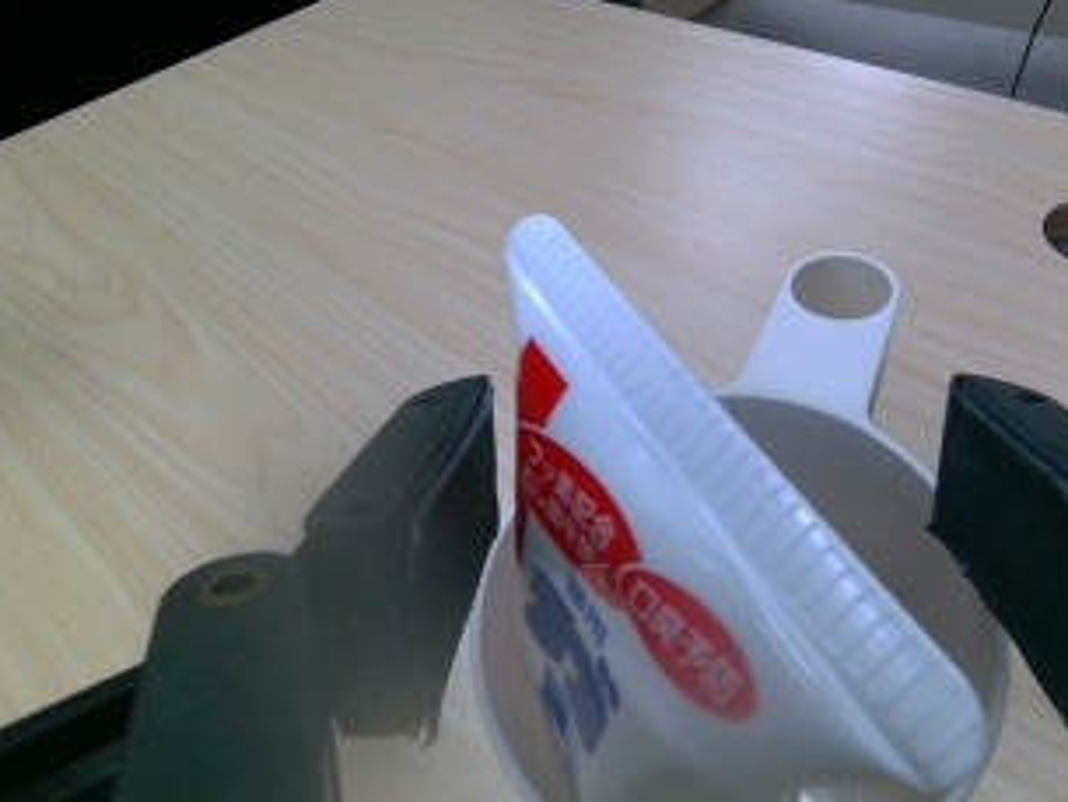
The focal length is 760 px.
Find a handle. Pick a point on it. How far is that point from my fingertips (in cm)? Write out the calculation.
Where the fingertips would meet: at (710, 425), depth ≈ 11.2 cm
Handle: at (814, 365), depth ≈ 13.9 cm
Ahead = object depth − fingertip depth = 13.9 − 11.2 = 2.7 cm
Right of the fingertips ≈ 2.1 cm
Down from the fingertips ≈ -0.9 cm
Distance = √(ahead² + right² + down²) = √(2.7² + 2.1² + (-0.9)²) = 3.5 cm
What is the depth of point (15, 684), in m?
0.22
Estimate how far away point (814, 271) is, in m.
0.16
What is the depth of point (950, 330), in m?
0.27
